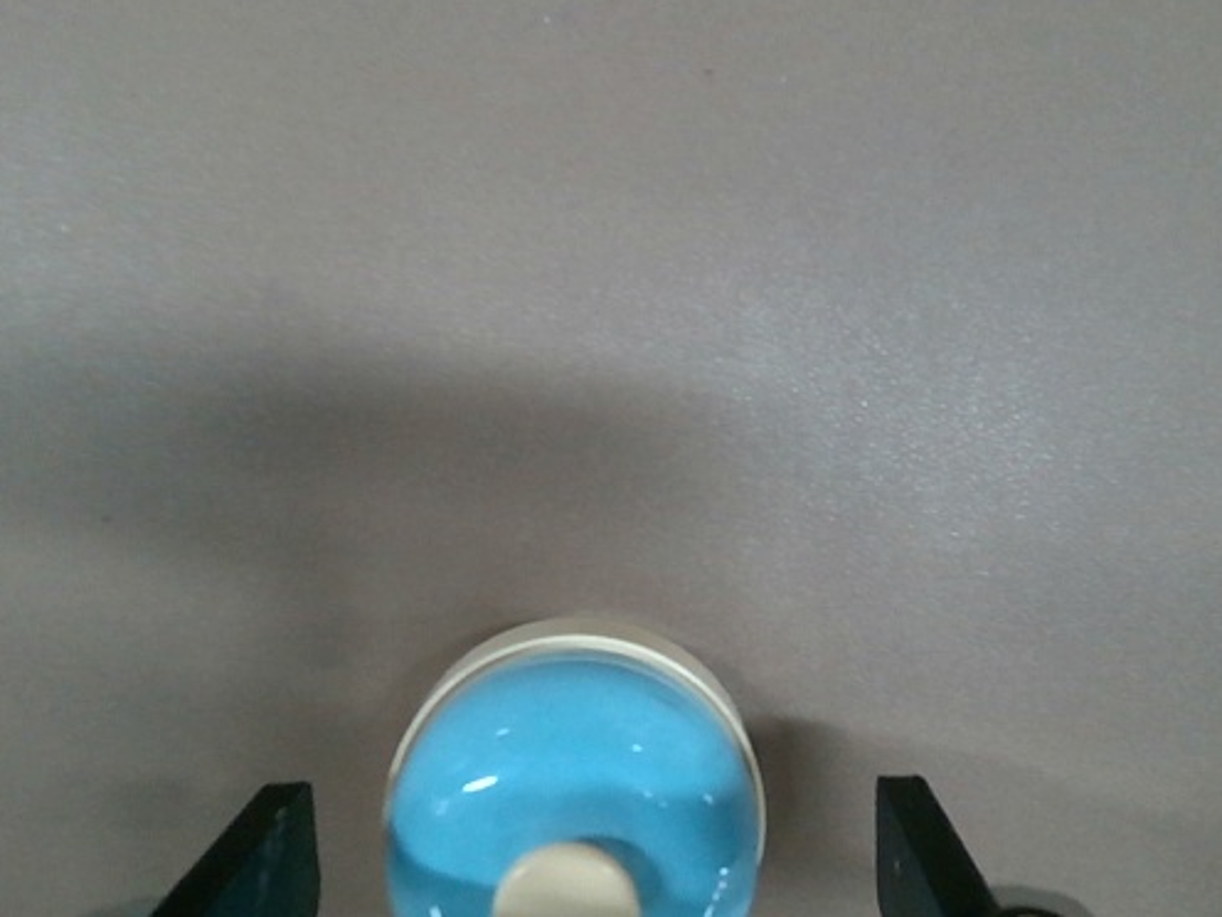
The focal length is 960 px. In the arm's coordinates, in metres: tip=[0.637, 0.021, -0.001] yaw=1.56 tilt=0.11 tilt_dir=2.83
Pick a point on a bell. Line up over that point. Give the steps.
Bell: pixel (582, 782)
Going straight down, the gripper lands at: (595, 797)
Offset right in the image: about 0.000 m
Offset up in the image: about 0.013 m
Image right, in the arm's axes = (cos(yaw), sin(yaw)) = (cos(1.56), sin(1.56)) = (0.011, 1.000)
Image up, in the arm's axes = (-sin(yaw), cos(yaw)) = (-1.000, 0.011)
Move = offset right * image right + offset up * image up = 0.000 * (0.011, 1.000) + 0.013 * (-1.000, 0.011) = (-0.013, 0.000) m
New position = tip + move = (0.637, 0.021) + (-0.013, 0.000) = (0.624, 0.021) m
Distance to move = sqrt((-0.013)^2 + 0.000^2) = 0.013 m
Lined up before the move (within 0.02 m)? 0.013 < 0.02, so yes
